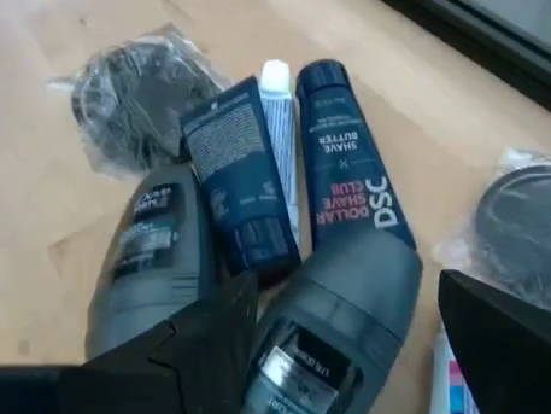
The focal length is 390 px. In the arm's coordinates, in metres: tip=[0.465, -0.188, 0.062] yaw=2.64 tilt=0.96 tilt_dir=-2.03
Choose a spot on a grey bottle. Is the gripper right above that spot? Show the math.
Grey bottle: at (332, 326)
Going straight down, the gripper lands at: (345, 308)
Error right in the picture ≈ -0.005 m
Error up in the picture ≈ -0.006 m
Picture right, in the arm's axes = (cos(yaw), sin(yaw)) = (cos(2.64), sin(2.64)) = (-0.877, 0.481)
Picture up, in the arm's axes = (-sin(yaw), cos(yaw)) = (-0.481, -0.877)
Move = error right × picture right + error up × picture up = -0.005 × (-0.877, 0.481) + (-0.006) × (-0.481, -0.877) = (0.007, 0.003) m
Goal = tip + move = (0.465, -0.188) + (0.007, 0.003) = (0.472, -0.185) m
Length of the move = √(0.007² + 0.003²) = 0.008 m
Lined up (within 0.02 m)? 0.008 < 0.02, so yes
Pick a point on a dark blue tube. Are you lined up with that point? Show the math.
Dark blue tube: at (338, 150)
Going straight down, the gripper lands at: (345, 308)
Error right in the picture ≈ 0.000 m
Error up in the picture ≈ 0.082 m
Picture right, in the arm's axes = (cos(yaw), sin(yaw)) = (cos(2.64), sin(2.64)) = (-0.877, 0.481)
Picture up, in the arm's axes = (-sin(yaw), cos(yaw)) = (-0.481, -0.877)
Move = error right × picture right + error up × picture up = 0.000 × (-0.877, 0.481) + 0.082 × (-0.481, -0.877) = (-0.039, -0.072) m
Goal = tip + move = (0.465, -0.188) + (-0.039, -0.072) = (0.426, -0.260) m
Length of the move = √((-0.039)² + (-0.072)²) = 0.082 m
Lined up (within 0.02 m)? 0.082 ≥ 0.02, so no
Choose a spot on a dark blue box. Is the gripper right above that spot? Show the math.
Dark blue box: at (238, 175)
Going straight down, the gripper lands at: (345, 308)
Error right in the picture ≈ -0.042 m
Error up in the picture ≈ 0.060 m
Picture right, in the arm's axes = (cos(yaw), sin(yaw)) = (cos(2.64), sin(2.64)) = (-0.877, 0.481)
Picture up, in the arm's axes = (-sin(yaw), cos(yaw)) = (-0.481, -0.877)
Move = error right × picture right + error up × picture up = -0.042 × (-0.877, 0.481) + 0.060 × (-0.481, -0.877) = (0.008, -0.073) m
Goal = tip + move = (0.465, -0.188) + (0.008, -0.073) = (0.473, -0.261) m
Length of the move = √(0.008² + (-0.073)²) = 0.073 m
Lined up (within 0.02 m)? 0.073 ≥ 0.02, so no
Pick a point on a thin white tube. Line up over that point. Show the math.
Thin white tube: at (277, 115)
Going straight down, the gripper lands at: (345, 308)
Error right in the picture ≈ -0.028 m
Error up in the picture ≈ 0.105 m
Picture right, in the arm's axes = (cos(yaw), sin(yaw)) = (cos(2.64), sin(2.64)) = (-0.877, 0.481)
Picture up, in the arm's axes = (-sin(yaw), cos(yaw)) = (-0.481, -0.877)
Move = error right × picture right + error up × picture up = -0.028 × (-0.877, 0.481) + 0.105 × (-0.481, -0.877) = (-0.026, -0.106) m
Goal = tip + move = (0.465, -0.188) + (-0.026, -0.106) = (0.439, -0.294) m
Length of the move = √((-0.026)² + (-0.106)²) = 0.109 m
Already lined up (within 0.02 m)? 0.109 ≥ 0.02, so no
